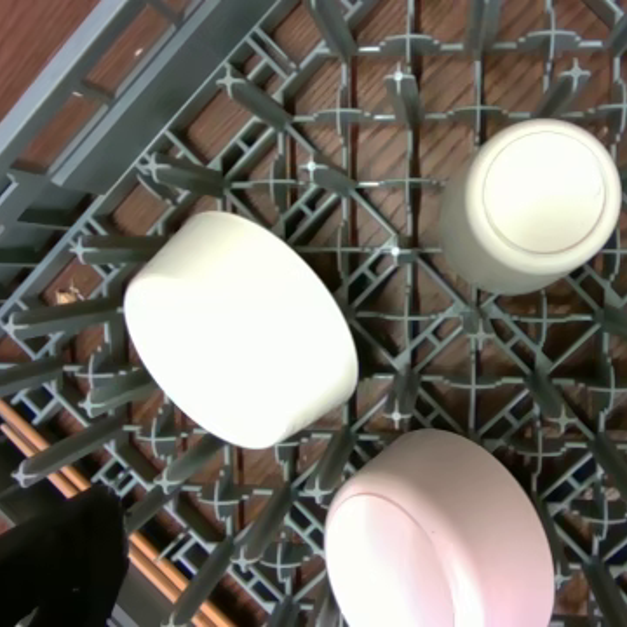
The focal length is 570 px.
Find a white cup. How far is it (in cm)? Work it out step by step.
Position in the image: (241, 333)
Opposite edges: (159, 252), (321, 415)
Apparent size = √((321 − 159)² + (415 − 252)²) = 230 px
Physical size ≈ 10.1 cm
Distance from the camera = focal length × physical size ÷ apparent size = 570 × 10.1 ÷ 230 = 25.0 cm
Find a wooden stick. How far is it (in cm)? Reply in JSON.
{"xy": [166, 572], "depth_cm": 35.3}
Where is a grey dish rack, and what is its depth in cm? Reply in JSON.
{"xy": [476, 371], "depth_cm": 33.8}
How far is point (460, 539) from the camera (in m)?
0.24
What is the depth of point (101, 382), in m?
0.34
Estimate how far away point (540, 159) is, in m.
0.21
